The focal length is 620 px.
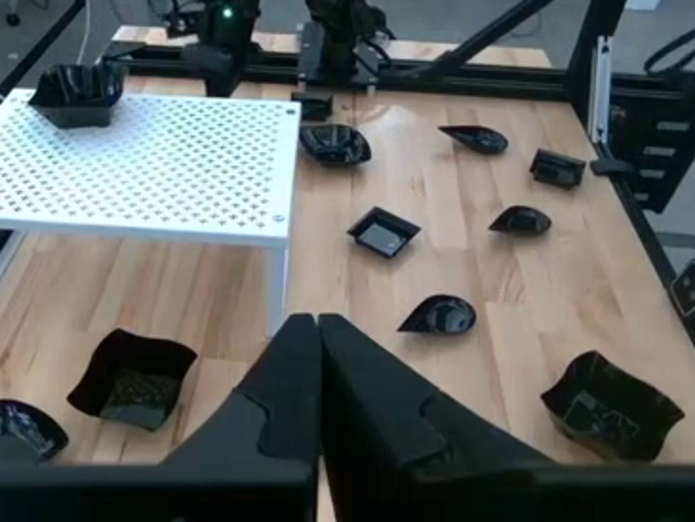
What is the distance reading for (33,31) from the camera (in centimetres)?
279.0

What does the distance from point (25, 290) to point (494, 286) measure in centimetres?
49.3

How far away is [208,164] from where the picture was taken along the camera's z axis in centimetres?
56.5

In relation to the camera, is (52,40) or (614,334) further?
(52,40)

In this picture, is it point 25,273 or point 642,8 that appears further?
point 642,8

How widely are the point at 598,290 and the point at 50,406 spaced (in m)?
0.563

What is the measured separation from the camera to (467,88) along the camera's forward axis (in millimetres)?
975

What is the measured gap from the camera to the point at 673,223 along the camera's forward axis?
7.375ft

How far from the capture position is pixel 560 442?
552mm

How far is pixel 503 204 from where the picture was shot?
2.598 ft

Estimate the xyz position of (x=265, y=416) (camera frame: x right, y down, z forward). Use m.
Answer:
(-0.009, 0.017, 0.069)

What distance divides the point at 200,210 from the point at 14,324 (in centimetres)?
23.3

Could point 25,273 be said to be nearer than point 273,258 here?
No

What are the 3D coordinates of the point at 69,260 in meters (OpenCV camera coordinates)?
(-0.304, -0.001, 0.643)

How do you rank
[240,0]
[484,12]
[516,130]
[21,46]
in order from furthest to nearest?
[484,12], [21,46], [516,130], [240,0]

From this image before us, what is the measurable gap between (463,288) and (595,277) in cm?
15.0

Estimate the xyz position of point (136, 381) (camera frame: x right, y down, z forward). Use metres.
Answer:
(-0.183, 0.105, 0.517)

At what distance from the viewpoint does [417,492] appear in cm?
6.0

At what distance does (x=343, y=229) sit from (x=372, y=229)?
34mm

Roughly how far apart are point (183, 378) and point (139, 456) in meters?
0.073

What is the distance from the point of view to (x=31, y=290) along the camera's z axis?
1.982 feet

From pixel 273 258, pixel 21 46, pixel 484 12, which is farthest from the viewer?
pixel 484 12

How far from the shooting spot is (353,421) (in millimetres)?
80
